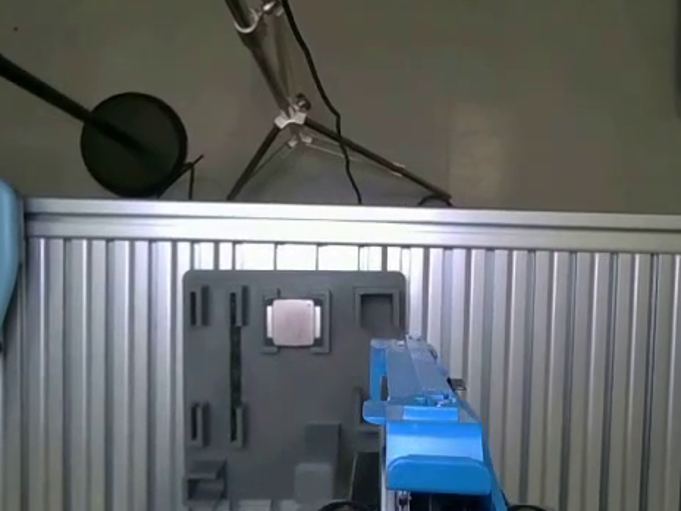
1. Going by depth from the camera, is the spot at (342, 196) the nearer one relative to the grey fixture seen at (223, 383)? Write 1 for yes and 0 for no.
0
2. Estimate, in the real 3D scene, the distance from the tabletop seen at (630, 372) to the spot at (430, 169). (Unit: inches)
34.8 inches
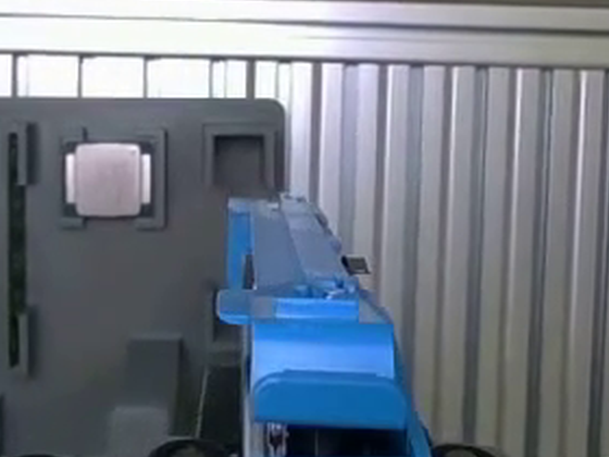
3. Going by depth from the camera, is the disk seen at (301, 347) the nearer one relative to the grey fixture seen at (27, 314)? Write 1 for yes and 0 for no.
1
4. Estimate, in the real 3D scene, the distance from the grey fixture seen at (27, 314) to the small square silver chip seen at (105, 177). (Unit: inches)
3.7 inches
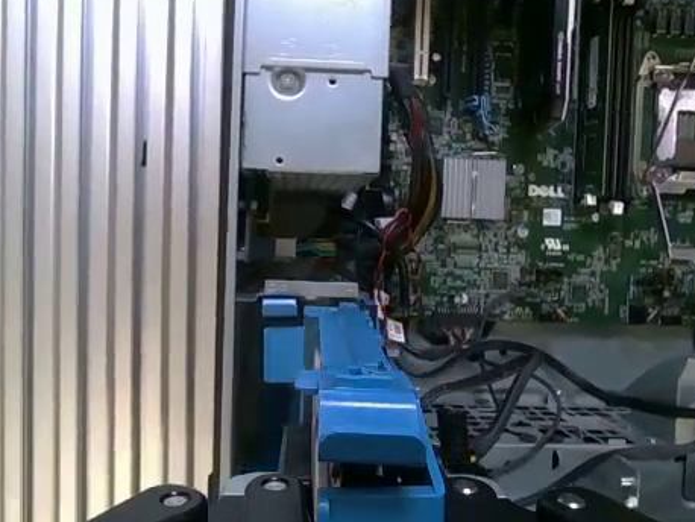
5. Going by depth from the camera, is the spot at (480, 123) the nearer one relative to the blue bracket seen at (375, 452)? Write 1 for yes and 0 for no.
0
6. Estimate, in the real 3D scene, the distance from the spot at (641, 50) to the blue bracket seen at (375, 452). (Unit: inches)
17.2 inches
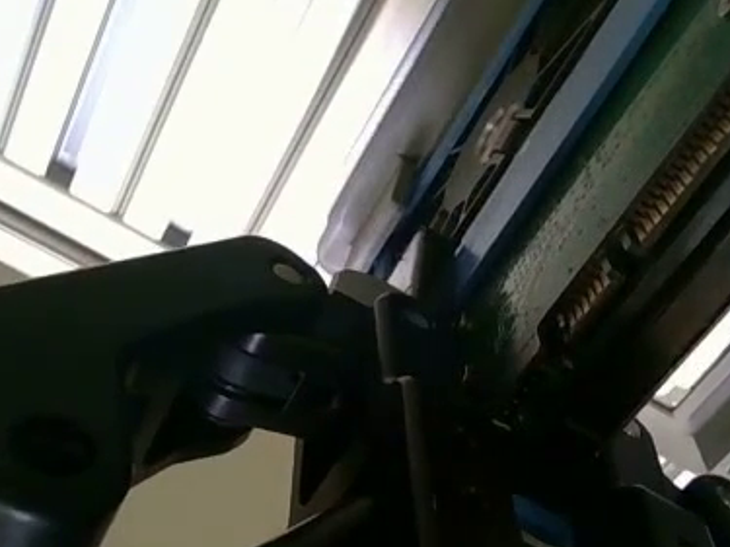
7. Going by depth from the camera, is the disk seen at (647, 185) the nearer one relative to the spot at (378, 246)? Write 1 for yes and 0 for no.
1
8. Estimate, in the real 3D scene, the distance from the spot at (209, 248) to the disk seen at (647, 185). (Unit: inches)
2.4 inches
